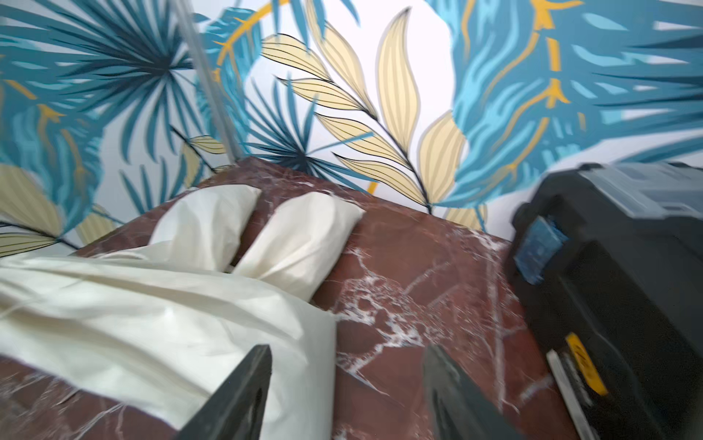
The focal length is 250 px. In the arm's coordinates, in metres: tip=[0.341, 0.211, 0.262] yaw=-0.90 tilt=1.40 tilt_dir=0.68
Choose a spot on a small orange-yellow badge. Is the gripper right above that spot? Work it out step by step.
Small orange-yellow badge: pixel (587, 367)
Where the gripper would land: below the picture
Gap right in the picture ≈ 0.228 m
Gap up in the picture ≈ 0.068 m
Picture right, in the arm's axes = (cos(yaw), sin(yaw)) = (cos(-0.90), sin(-0.90)) = (0.622, -0.783)
Picture up, in the arm's axes = (-sin(yaw), cos(yaw)) = (0.783, 0.622)
Move = gap right * picture right + gap up * picture up = 0.228 * (0.622, -0.783) + 0.068 * (0.783, 0.622) = (0.195, -0.136) m
Target = tip + move = (0.341, 0.211) + (0.195, -0.136) = (0.536, 0.075) m
Distance to move = sqrt(0.195^2 + (-0.136)^2) = 0.238 m
Lined up (within 0.02 m)? 0.238 >= 0.02, so no
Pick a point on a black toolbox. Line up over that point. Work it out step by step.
Black toolbox: pixel (604, 261)
Where the gripper would land: below the picture
Gap right in the picture ≈ 0.233 m
Gap up in the picture ≈ 0.115 m
Picture right, in the arm's axes = (cos(yaw), sin(yaw)) = (cos(-0.90), sin(-0.90)) = (0.622, -0.783)
Picture up, in the arm's axes = (-sin(yaw), cos(yaw)) = (0.783, 0.622)
Move = gap right * picture right + gap up * picture up = 0.233 * (0.622, -0.783) + 0.115 * (0.783, 0.622) = (0.235, -0.111) m
Target = tip + move = (0.341, 0.211) + (0.235, -0.111) = (0.576, 0.100) m
Distance to move = sqrt(0.235^2 + (-0.111)^2) = 0.260 m
Lined up before moving (within 0.02 m)? 0.260 >= 0.02, so no
